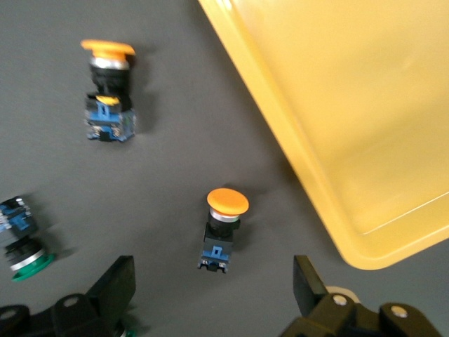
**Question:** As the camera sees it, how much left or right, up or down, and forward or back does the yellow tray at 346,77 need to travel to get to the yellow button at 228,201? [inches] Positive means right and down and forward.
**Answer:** (-4.2, +4.4, +0.3)

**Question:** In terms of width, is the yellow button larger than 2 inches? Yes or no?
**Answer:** No

